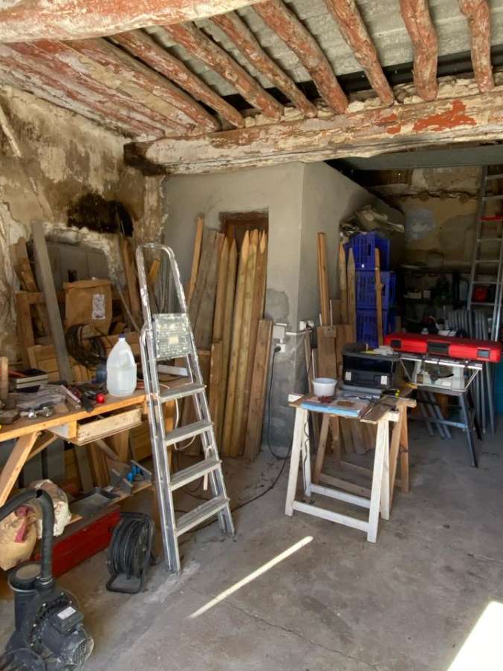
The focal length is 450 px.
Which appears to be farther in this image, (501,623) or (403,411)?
(403,411)

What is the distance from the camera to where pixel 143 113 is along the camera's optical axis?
353 cm

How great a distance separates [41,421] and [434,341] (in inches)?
120

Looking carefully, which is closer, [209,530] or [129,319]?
[209,530]

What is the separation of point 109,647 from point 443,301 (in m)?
5.46

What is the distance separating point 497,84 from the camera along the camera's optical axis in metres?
2.68

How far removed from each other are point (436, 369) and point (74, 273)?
3.29 m

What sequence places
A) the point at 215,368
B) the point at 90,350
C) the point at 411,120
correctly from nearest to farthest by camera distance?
the point at 411,120 < the point at 90,350 < the point at 215,368

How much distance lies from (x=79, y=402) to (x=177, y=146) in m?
2.48

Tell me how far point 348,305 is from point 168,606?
311cm

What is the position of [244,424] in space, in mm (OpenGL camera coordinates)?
(-46, -810, -4309)

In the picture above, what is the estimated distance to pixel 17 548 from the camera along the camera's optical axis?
2.44 metres

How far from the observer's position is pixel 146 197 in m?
4.55

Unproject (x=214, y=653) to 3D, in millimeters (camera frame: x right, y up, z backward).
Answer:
(-156, -1404, -2131)

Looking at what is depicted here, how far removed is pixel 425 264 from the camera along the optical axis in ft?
21.0

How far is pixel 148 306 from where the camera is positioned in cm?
285

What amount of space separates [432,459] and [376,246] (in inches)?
87.0

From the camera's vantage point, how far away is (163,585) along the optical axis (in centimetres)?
259

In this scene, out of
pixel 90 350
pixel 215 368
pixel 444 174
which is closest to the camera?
pixel 90 350

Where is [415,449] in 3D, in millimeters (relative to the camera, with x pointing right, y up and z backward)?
(1641, -1112, -4491)

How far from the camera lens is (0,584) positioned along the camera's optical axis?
2.63 metres

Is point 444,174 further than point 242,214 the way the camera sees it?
Yes

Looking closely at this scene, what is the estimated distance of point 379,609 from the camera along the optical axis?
2.39 m
